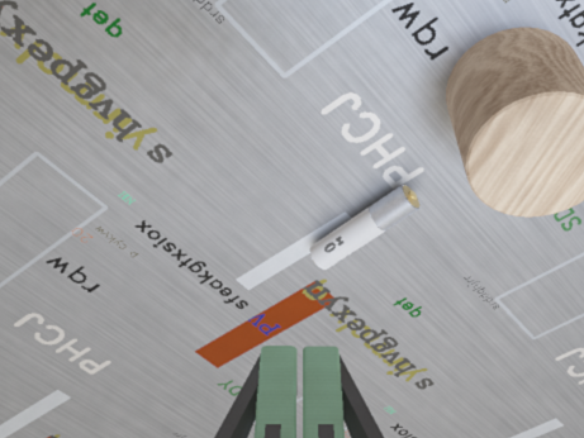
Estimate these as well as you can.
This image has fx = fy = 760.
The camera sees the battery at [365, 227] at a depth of 10.6 in.
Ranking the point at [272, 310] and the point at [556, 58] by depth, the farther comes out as the point at [272, 310].
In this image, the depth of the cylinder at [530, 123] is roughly 8.1 in.
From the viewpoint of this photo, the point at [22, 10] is 9.0 in away.
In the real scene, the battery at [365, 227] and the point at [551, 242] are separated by 2.9 in, point to point.
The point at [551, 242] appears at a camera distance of 11.3 in.
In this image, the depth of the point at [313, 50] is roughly 9.3 in.
